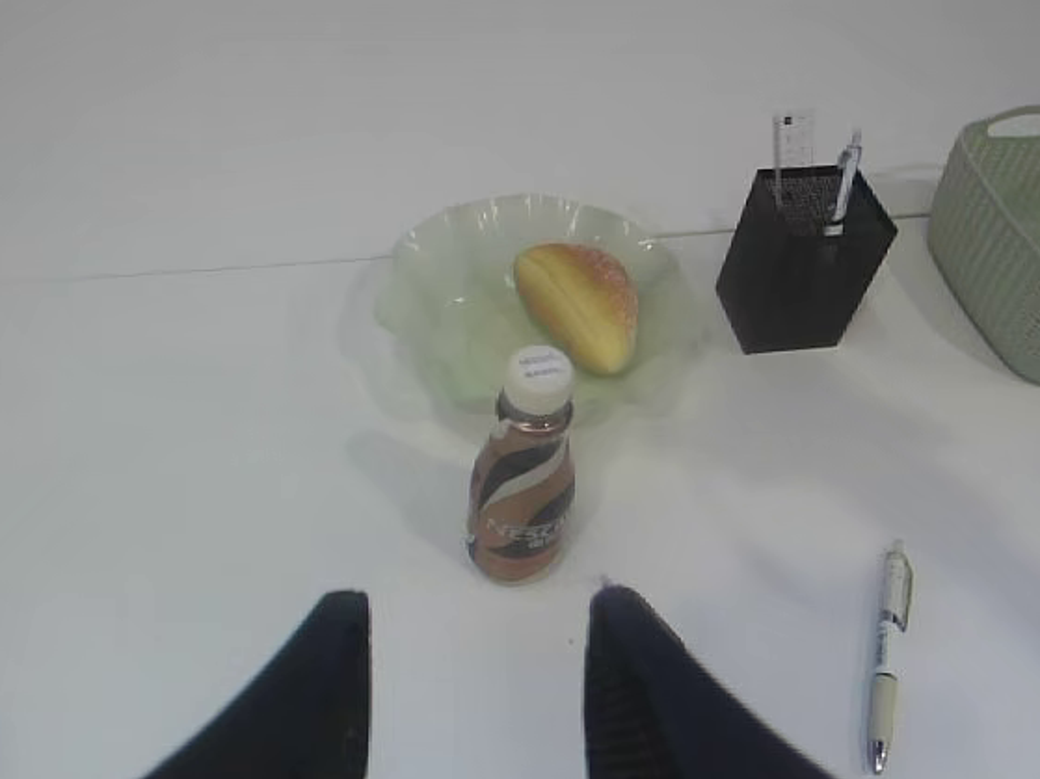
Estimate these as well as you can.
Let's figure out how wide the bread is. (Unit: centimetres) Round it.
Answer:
6 centimetres
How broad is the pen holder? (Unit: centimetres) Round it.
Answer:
9 centimetres
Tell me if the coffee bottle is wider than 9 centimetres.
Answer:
no
